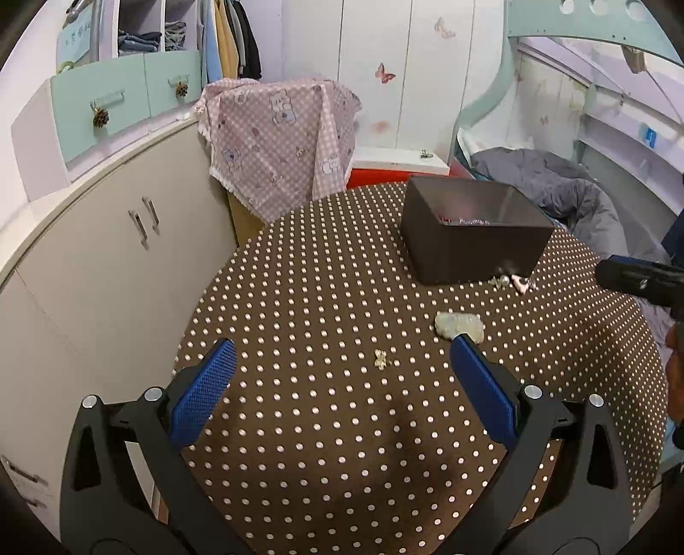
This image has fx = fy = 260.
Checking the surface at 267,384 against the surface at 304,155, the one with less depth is the surface at 267,384.
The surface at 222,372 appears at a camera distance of 9.5 cm.
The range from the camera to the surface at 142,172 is 51.7 cm.
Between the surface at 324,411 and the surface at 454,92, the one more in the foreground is the surface at 324,411.
